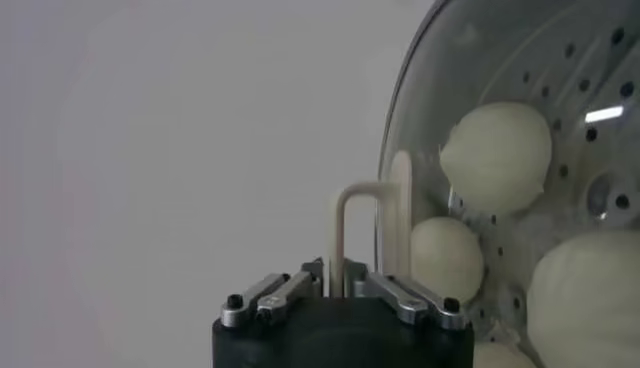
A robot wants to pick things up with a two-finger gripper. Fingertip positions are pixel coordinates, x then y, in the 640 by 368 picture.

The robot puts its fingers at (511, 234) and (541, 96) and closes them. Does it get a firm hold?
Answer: No

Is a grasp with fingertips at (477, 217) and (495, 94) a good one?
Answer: Yes

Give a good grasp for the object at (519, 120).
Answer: [[495, 93], [496, 222]]

